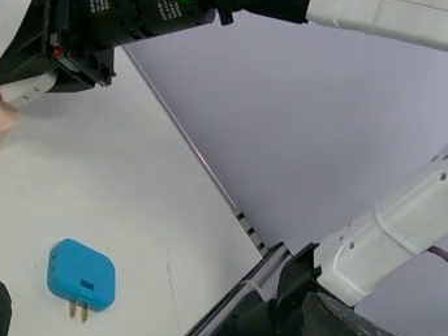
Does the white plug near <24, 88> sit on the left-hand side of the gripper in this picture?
yes
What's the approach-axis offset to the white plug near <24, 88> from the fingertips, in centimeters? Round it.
approximately 31 centimeters
